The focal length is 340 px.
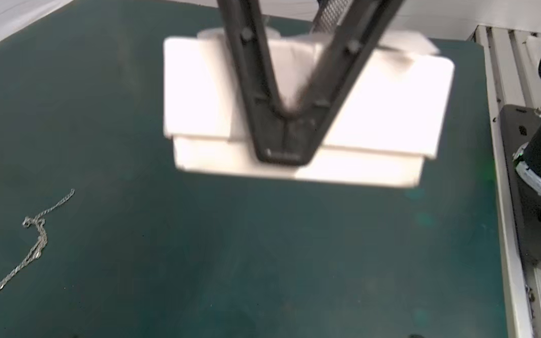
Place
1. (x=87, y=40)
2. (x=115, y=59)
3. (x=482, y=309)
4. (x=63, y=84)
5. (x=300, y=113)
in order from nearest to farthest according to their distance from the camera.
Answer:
1. (x=300, y=113)
2. (x=482, y=309)
3. (x=63, y=84)
4. (x=115, y=59)
5. (x=87, y=40)

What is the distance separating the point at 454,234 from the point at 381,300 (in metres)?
0.092

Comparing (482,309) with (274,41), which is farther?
(482,309)

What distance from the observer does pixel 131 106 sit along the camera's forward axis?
41.6 cm

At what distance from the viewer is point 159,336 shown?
0.237 meters

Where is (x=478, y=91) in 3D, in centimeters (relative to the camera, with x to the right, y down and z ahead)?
(25.6, -9.1, 44.8)

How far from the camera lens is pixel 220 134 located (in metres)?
0.091

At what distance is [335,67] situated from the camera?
8.5cm

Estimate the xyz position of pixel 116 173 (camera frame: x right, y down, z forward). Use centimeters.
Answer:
(-16.0, 0.4, 34.0)

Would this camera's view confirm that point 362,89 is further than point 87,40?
No

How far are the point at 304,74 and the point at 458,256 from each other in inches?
10.27

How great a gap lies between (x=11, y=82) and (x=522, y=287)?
0.613 metres

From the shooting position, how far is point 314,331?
0.245 meters

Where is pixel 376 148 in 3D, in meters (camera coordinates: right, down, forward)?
(0.028, -0.005, 0.095)

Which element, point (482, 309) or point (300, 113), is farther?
point (482, 309)

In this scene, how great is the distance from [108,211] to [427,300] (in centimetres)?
27.6

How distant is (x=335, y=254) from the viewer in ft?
0.941

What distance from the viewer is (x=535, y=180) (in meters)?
0.323

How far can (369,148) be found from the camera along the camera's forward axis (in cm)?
9.5

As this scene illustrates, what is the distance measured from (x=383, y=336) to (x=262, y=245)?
0.107 m

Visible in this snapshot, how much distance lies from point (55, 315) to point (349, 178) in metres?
0.253

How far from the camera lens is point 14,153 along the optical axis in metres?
0.355

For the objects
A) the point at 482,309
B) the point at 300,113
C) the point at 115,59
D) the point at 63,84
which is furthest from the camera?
the point at 115,59
